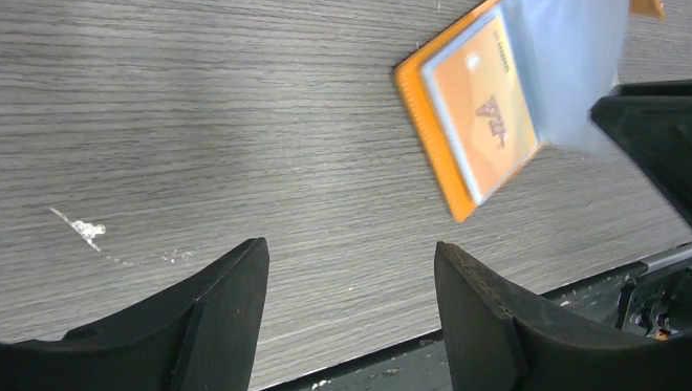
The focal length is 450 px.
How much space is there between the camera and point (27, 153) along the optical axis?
0.15m

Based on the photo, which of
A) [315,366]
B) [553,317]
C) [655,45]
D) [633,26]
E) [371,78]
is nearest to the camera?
[553,317]

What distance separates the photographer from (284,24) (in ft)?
0.61

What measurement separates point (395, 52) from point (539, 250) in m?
0.20

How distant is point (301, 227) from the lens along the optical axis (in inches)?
8.61

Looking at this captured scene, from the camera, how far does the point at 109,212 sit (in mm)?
174

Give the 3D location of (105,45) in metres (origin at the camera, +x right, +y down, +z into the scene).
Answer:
(-0.083, -0.052, 0.157)

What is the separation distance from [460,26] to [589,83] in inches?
3.04

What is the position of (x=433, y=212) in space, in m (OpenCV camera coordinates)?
(0.051, 0.010, 0.262)

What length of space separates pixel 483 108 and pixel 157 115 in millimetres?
165

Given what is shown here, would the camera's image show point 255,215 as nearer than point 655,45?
Yes

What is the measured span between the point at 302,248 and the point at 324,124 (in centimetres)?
6.2

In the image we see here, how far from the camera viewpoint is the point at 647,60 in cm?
33.2

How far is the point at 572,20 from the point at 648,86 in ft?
0.17

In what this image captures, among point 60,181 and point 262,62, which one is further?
point 262,62

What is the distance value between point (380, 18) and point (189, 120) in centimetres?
9.8

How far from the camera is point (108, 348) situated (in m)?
0.06

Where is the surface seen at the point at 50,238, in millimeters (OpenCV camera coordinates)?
(-107, 16, 166)

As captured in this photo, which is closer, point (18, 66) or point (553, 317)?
point (553, 317)

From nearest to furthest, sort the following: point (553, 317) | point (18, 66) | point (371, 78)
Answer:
point (553, 317), point (18, 66), point (371, 78)

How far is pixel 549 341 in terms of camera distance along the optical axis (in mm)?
61

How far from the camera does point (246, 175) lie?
0.20 m

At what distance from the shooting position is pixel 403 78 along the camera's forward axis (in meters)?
0.22
